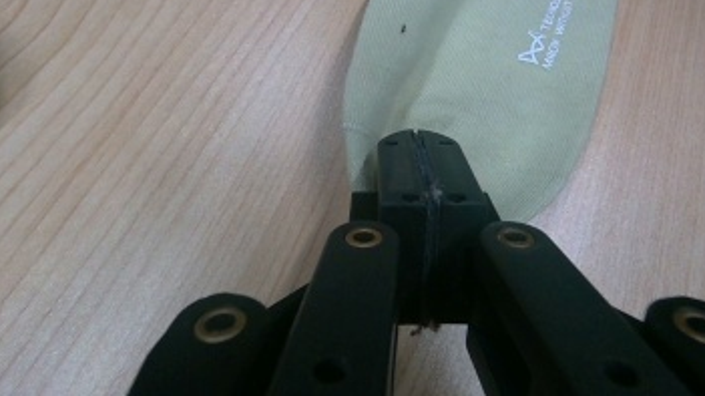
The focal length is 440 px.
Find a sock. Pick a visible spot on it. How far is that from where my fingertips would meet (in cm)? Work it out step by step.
Where the fingertips would meet: at (410, 184), depth ≈ 11.4 cm
Sock: at (479, 65), depth ≈ 11.6 cm
Forward = object depth - fingertip depth = 11.6 - 11.4 = 0.2 cm
Right of the fingertips ≈ 1.8 cm
Down from the fingertips ≈ -3.1 cm
Straight-line distance = sqrt(forward^2 + right^2 + down^2) = sqrt(0.2^2 + 1.8^2 + (-3.1)^2) = 3.6 cm
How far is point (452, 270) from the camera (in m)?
0.076
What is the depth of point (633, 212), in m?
0.115
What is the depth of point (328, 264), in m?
0.064
